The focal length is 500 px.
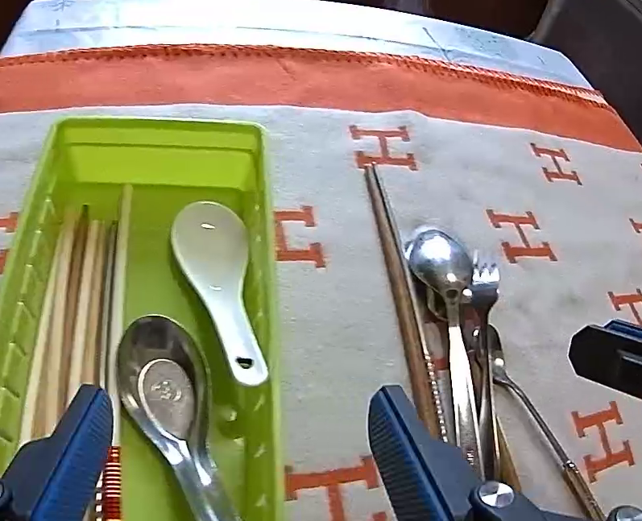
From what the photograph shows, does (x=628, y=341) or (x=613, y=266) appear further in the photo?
(x=613, y=266)

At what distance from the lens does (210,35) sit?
40.1 centimetres

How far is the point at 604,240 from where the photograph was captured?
35.8cm

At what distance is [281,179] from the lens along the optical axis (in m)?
0.307

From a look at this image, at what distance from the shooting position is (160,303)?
23.4cm

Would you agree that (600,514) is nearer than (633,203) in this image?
Yes

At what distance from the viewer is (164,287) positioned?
24.0cm

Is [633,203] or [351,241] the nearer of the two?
[351,241]

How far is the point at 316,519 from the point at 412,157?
25.0 centimetres

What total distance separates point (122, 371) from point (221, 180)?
131 mm

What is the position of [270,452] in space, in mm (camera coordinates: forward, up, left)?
(170, -70, 17)

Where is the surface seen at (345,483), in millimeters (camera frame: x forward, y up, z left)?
(207, -100, -14)

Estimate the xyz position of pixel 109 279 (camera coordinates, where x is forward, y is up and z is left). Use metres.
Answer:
(0.229, -0.009, 0.104)

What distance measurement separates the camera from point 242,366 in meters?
0.192

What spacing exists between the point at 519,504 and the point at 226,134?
0.235 m

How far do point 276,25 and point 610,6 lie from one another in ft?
2.505

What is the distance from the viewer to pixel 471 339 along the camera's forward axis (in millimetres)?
259

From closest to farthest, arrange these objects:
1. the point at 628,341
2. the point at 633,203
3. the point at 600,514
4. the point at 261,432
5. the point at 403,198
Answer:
1. the point at 628,341
2. the point at 261,432
3. the point at 600,514
4. the point at 403,198
5. the point at 633,203

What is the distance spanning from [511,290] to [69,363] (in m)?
0.256

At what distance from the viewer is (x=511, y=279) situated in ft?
0.997

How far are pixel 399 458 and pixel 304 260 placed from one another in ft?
0.602

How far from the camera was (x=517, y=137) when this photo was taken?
0.406 meters

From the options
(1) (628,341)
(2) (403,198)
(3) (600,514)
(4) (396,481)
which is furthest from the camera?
(2) (403,198)
